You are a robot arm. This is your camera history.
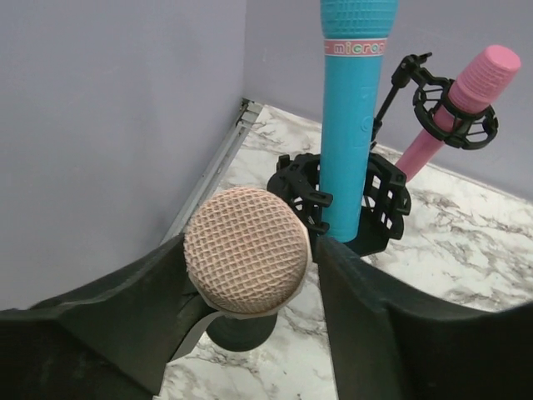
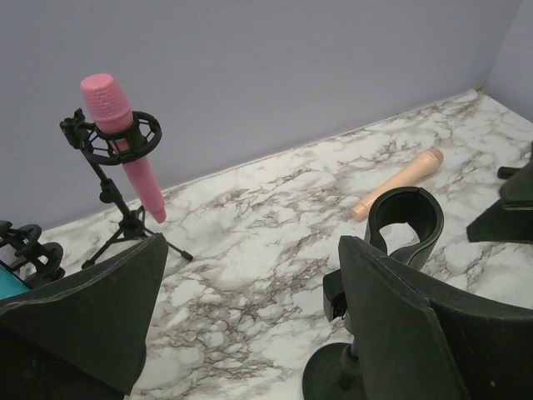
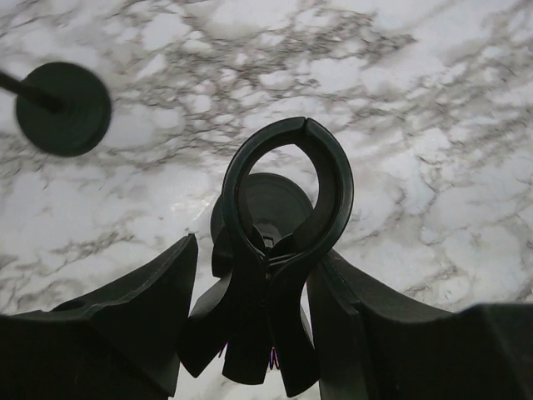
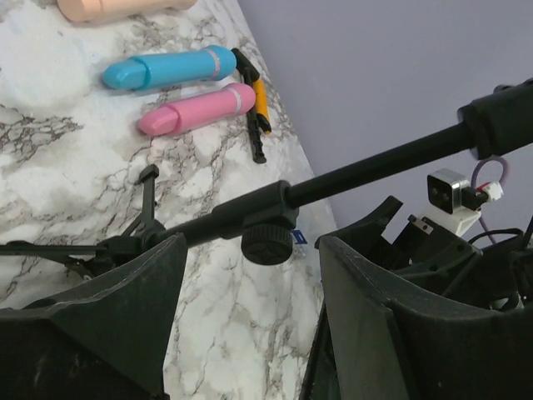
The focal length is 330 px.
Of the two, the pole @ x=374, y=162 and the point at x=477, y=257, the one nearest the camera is the pole @ x=374, y=162.
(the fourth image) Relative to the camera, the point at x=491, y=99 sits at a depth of 11.0cm.
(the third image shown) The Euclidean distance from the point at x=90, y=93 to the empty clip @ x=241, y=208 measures 34.2cm.
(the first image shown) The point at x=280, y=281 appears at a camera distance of 12.7cm.
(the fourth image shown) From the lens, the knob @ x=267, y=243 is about 13.5cm away.
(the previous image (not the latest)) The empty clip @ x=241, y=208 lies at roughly 11.8cm from the camera.
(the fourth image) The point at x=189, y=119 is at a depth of 33.6cm.
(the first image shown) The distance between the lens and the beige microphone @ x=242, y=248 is 13.1cm.
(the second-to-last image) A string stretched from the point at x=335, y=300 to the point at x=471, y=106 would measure 37.2cm.
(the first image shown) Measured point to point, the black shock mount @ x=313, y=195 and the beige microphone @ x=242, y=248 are 9.1cm apart.
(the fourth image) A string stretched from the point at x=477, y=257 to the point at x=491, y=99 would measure 25.0cm.
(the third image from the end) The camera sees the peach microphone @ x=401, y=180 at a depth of 62.7cm.
